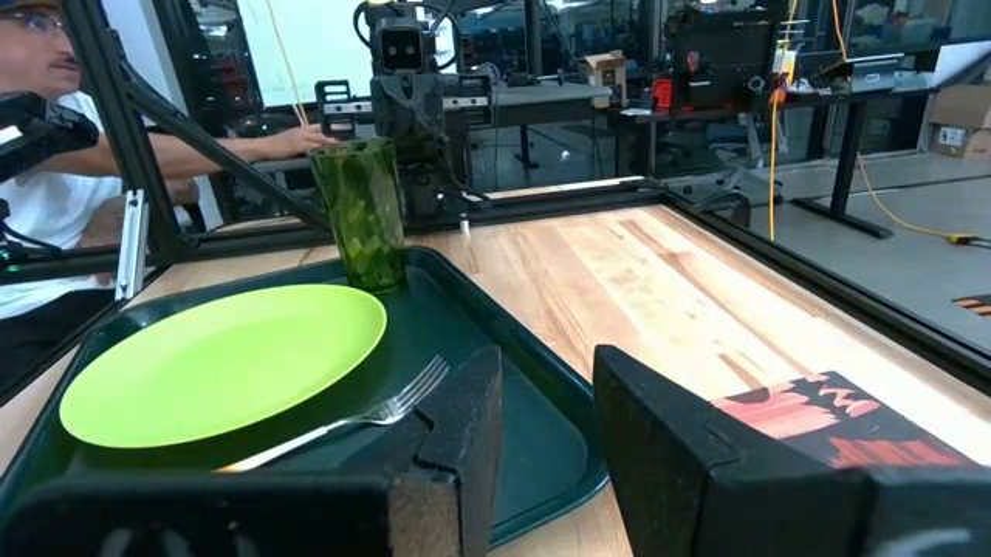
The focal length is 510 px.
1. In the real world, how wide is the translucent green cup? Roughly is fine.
~3 inches
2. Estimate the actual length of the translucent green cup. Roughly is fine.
~6 inches
